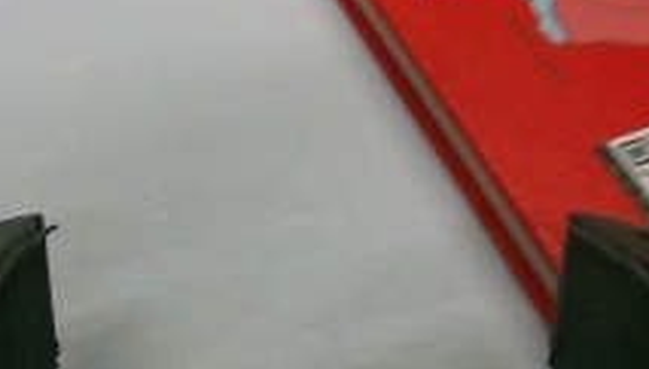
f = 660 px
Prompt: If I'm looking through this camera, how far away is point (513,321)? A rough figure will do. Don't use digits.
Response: twelve centimetres

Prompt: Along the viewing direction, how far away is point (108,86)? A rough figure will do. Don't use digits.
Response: thirteen centimetres

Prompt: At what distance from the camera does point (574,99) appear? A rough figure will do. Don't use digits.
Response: thirteen centimetres

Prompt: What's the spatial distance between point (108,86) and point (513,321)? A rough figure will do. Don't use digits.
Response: nine centimetres

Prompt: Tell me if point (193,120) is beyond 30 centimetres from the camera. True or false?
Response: false

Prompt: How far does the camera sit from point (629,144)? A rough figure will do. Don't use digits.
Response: thirteen centimetres

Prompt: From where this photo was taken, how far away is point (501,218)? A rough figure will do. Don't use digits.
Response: twelve centimetres

